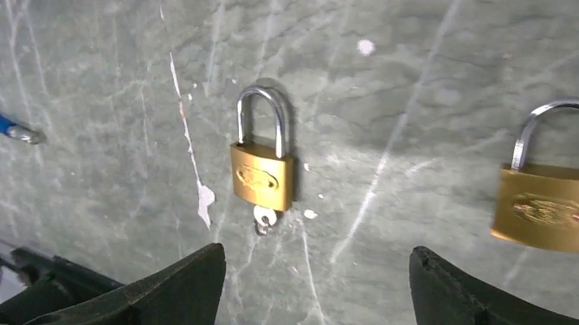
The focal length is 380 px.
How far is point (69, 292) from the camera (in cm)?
40.4
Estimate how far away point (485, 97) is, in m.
0.14
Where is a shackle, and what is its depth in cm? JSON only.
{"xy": [569, 103], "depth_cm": 13.2}
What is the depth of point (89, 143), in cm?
28.5
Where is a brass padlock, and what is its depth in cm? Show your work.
Pixel: (553, 198)
Edges: (546, 248), (569, 98)
Apparent size = √((569 − 546)² + (248 − 98)²) = 152 px
Real size ≈ 5.7 cm
Distance from the camera = focal length × real size ÷ apparent size = 380 × 5.7 ÷ 152 = 14.2 cm
